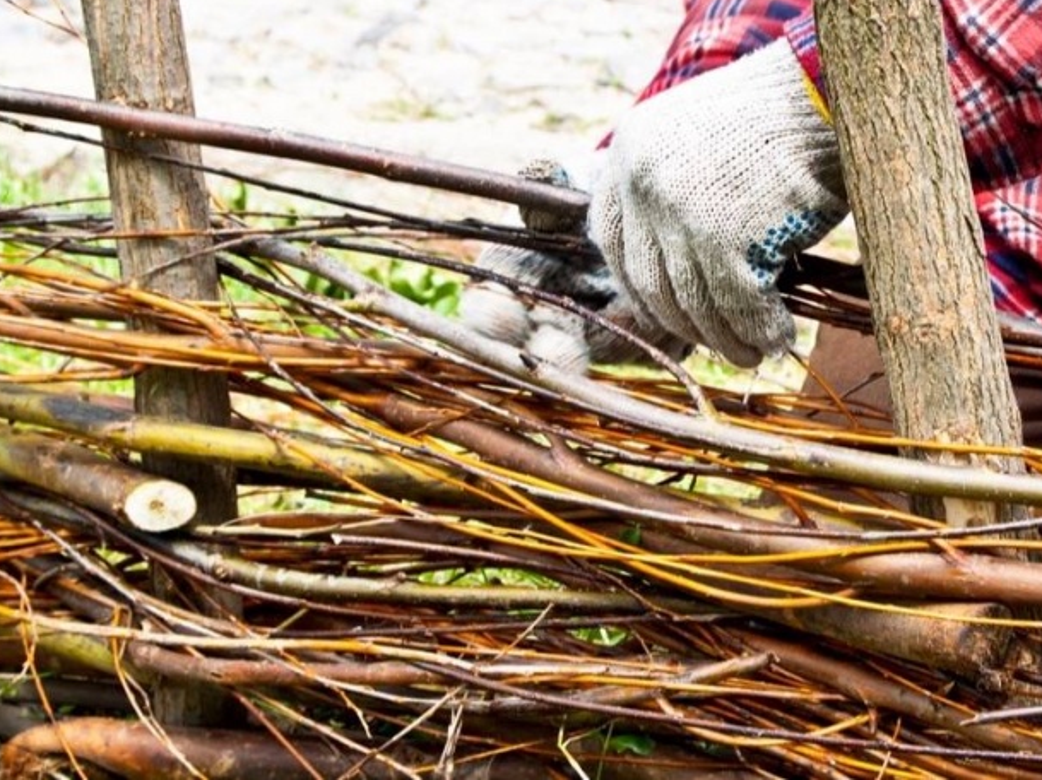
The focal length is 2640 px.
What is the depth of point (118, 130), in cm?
119.8
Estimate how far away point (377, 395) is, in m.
1.22
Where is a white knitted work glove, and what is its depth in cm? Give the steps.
Pixel: (719, 202)
Edges: (681, 336), (763, 48)
Size in the image = sqrt((763 - 681)^2 + (336 - 48)^2) = 299 px
Actual size ≈ 13.0 cm
Distance = focal length * actual size / size in the image = 2640 * 13.0 / 299 = 114.8 cm
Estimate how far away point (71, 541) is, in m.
1.30
